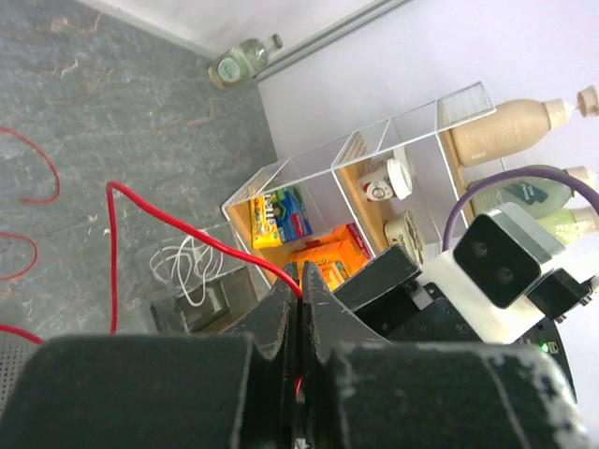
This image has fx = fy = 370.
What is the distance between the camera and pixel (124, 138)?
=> 55.5 cm
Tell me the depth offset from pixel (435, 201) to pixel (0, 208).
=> -38.2 cm
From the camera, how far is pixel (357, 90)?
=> 87.4 cm
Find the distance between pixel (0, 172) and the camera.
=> 40.3 cm
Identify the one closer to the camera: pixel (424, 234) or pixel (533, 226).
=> pixel (533, 226)
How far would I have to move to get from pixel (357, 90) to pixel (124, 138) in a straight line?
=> 54.6 cm
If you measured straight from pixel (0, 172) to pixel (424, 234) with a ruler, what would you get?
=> 71.7 cm
